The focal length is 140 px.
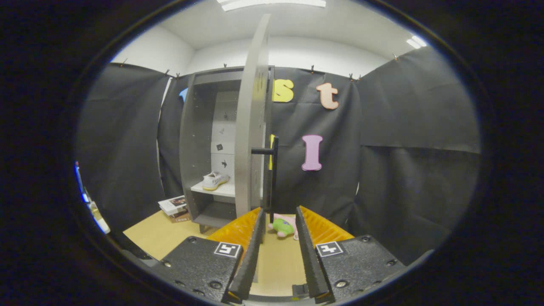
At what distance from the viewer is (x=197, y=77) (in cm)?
46.6

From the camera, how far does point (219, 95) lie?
770 mm

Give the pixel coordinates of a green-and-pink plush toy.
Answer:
[283,227]

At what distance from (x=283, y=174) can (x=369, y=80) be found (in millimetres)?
1129

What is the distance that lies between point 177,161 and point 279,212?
3.237 feet

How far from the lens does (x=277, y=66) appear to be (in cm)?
96.1

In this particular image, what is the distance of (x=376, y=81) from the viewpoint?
68.4 centimetres

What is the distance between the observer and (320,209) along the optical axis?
1.05 meters

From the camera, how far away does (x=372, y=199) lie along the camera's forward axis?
31.37 inches

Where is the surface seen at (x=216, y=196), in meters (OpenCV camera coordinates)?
(-0.396, 0.290, 0.837)

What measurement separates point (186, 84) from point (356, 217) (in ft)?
6.75

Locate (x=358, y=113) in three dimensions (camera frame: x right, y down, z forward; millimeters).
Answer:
(676, -425, 952)

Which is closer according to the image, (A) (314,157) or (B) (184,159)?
(B) (184,159)

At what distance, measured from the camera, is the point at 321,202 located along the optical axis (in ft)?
3.42

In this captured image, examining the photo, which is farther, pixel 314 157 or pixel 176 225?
pixel 314 157

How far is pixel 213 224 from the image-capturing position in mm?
539

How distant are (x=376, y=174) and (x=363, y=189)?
193 mm
